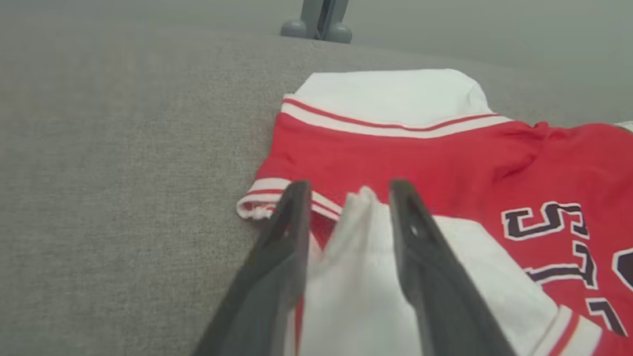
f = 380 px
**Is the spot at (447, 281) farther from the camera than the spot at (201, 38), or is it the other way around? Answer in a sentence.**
Of the spot at (447, 281) and the spot at (201, 38), the one farther from the camera is the spot at (201, 38).

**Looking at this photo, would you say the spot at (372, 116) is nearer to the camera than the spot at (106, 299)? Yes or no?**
no

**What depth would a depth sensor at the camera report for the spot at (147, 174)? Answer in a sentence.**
The spot at (147, 174) lies at roughly 7.5 inches from the camera.

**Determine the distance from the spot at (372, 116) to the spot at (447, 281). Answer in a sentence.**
The distance from the spot at (372, 116) to the spot at (447, 281) is 6.9 inches.

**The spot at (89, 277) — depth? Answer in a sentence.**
From the viewpoint of this photo, the spot at (89, 277) is 6.1 inches away.

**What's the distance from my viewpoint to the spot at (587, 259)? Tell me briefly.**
The spot at (587, 259) is at a depth of 7.8 inches.

